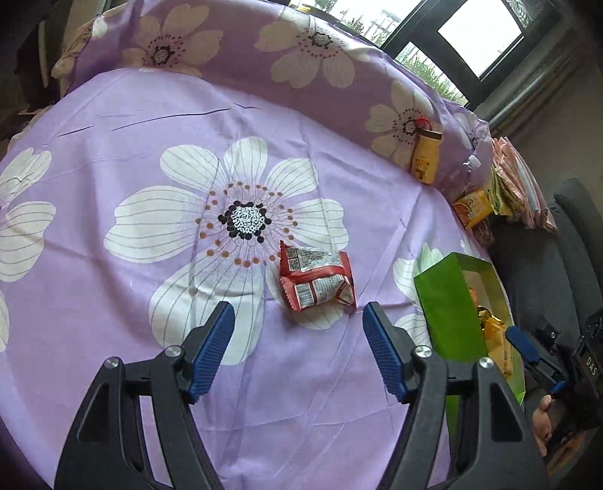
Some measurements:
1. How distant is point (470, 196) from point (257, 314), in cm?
67.4 centimeters
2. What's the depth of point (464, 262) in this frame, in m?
0.279 meters
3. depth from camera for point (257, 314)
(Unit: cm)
17.1 centimeters
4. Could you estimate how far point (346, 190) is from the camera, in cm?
31.5 centimeters
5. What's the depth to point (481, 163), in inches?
19.5 inches
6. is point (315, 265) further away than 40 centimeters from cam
no
